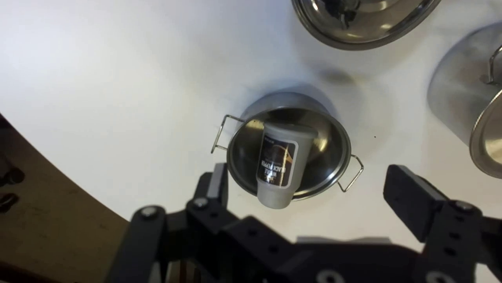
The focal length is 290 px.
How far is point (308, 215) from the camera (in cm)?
33.4
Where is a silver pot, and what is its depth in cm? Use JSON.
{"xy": [290, 107], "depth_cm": 21.3}
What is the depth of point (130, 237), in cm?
9.4
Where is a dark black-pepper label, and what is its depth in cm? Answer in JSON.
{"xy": [277, 149], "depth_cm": 22.3}
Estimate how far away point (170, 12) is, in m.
0.20
